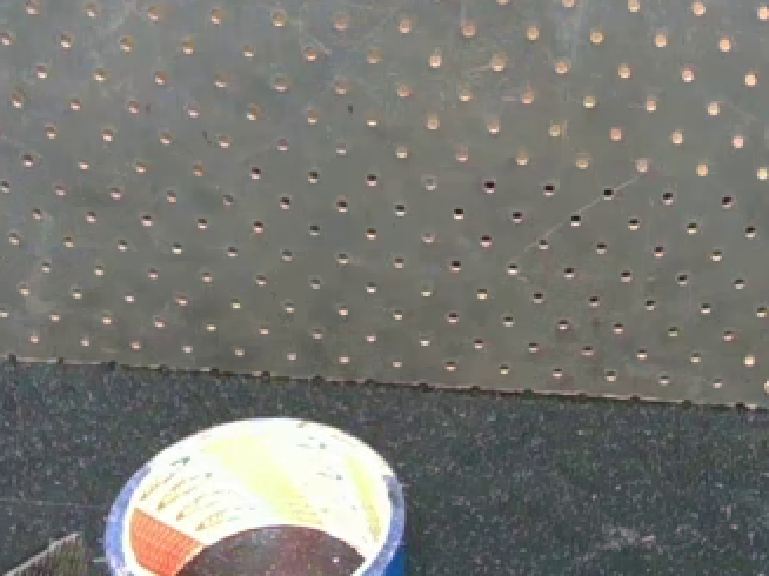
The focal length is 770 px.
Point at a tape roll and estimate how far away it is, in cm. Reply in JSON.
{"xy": [262, 476], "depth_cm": 28.5}
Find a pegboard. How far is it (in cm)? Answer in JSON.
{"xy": [727, 137], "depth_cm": 32.3}
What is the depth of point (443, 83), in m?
0.32
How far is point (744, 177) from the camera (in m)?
0.33
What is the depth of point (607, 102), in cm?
31.9
